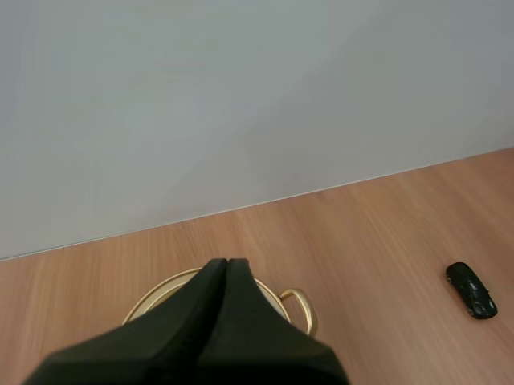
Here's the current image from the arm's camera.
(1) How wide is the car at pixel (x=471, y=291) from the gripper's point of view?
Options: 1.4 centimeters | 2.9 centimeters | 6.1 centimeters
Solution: 2.9 centimeters
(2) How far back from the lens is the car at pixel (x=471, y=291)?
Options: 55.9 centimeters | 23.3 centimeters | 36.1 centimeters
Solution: 36.1 centimeters
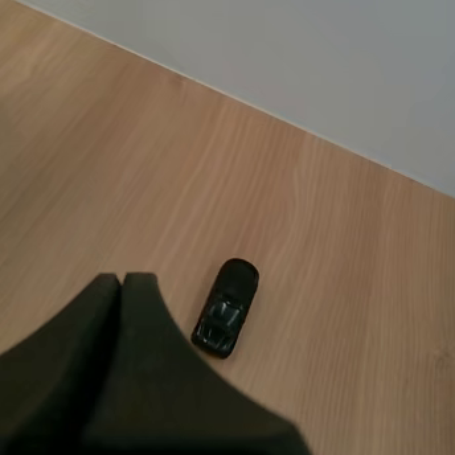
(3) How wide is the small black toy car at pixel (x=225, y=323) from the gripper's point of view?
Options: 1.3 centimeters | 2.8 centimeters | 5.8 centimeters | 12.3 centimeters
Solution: 2.8 centimeters
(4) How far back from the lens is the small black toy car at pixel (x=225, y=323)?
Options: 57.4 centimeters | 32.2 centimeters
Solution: 32.2 centimeters
